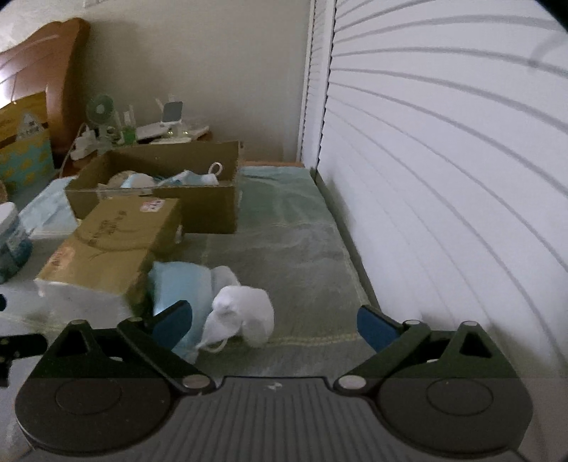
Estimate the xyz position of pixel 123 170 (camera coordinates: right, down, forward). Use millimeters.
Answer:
(-246, -119, 368)

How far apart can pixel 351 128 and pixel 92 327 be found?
35.9 centimetres

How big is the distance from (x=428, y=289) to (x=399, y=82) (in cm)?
17.5

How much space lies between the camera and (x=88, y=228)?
196 millimetres

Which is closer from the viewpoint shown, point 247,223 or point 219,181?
point 247,223

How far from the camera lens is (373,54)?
0.723ft

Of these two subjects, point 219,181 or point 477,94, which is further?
point 219,181

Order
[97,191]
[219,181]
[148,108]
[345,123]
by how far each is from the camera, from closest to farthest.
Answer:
[97,191] < [345,123] < [219,181] < [148,108]

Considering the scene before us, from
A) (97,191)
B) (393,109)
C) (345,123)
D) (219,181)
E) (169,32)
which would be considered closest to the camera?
(393,109)

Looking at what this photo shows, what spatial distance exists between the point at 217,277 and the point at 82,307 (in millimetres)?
113

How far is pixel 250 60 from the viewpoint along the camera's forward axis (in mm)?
773

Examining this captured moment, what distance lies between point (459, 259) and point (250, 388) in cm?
14.3

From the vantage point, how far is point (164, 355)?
0.064 m

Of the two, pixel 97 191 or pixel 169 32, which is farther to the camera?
pixel 169 32

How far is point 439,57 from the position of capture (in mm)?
122

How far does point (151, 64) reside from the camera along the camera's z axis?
0.733 meters

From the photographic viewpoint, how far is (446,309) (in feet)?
0.459

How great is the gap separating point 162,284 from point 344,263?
0.178 m

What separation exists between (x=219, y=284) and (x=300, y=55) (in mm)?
888

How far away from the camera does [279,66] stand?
79.2 cm

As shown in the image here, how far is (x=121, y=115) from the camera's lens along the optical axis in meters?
0.827

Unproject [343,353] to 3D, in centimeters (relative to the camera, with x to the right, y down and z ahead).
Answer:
(5.2, 8.3, 18.5)

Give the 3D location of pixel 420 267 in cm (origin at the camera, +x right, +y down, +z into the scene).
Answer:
(10.7, 1.7, 17.3)
